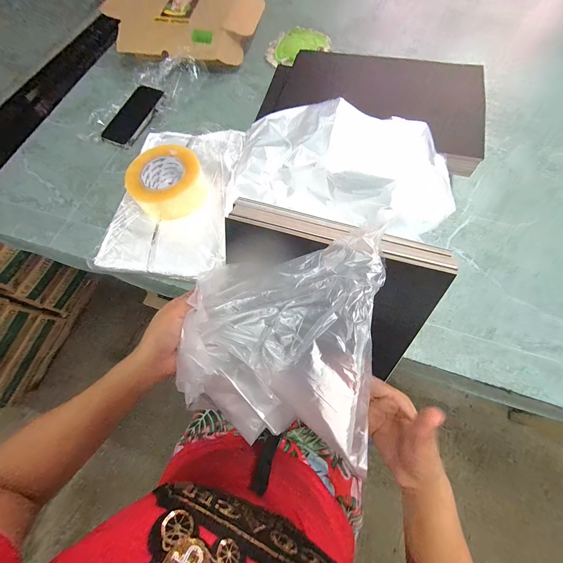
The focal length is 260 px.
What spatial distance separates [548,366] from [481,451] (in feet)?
3.269

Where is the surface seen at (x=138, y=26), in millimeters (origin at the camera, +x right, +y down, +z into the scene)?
(-384, -683, 704)

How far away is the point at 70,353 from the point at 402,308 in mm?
1805

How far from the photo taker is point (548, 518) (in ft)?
3.236

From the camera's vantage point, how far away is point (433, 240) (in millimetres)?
464

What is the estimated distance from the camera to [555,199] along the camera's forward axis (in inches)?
19.26

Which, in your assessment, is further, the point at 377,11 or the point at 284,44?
the point at 377,11

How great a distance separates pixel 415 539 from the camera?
0.260m

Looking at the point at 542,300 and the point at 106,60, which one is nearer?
the point at 542,300

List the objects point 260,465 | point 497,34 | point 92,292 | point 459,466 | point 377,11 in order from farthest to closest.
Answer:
point 92,292
point 459,466
point 377,11
point 497,34
point 260,465

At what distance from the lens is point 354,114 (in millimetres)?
404

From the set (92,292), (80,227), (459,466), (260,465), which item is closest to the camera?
(260,465)

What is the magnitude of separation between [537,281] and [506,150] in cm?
29.3

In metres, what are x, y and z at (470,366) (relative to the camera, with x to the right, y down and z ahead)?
(0.280, 0.126, 0.388)

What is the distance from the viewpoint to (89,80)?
2.313 feet

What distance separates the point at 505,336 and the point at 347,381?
323mm

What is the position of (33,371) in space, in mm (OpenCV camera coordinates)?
(-1225, 444, 1298)

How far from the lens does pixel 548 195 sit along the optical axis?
49.3 centimetres

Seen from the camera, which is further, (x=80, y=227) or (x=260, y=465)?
(x=80, y=227)

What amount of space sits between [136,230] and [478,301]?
60.8cm

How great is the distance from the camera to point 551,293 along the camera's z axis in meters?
0.425

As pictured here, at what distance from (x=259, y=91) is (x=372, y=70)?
27.3 cm

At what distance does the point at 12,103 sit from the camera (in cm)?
108.7
